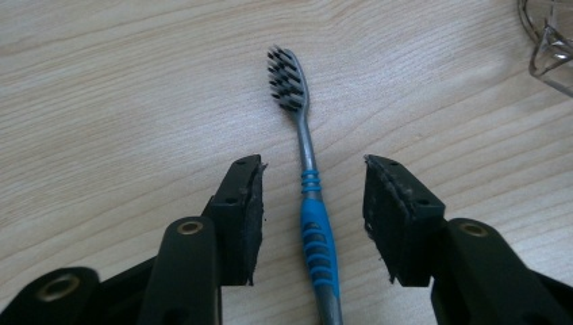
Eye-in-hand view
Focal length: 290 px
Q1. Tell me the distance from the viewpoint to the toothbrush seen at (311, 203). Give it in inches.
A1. It's roughly 4.7 inches from the lens.

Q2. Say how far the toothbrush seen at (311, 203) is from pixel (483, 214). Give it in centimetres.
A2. Estimated: 7.3 centimetres.

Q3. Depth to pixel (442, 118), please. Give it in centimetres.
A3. That's 13.1 centimetres.

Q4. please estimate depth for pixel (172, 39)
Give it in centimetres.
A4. Somewhere near 14.8 centimetres.

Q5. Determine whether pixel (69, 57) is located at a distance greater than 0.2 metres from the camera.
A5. no

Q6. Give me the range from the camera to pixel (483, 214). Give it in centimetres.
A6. I'd estimate 12.3 centimetres.

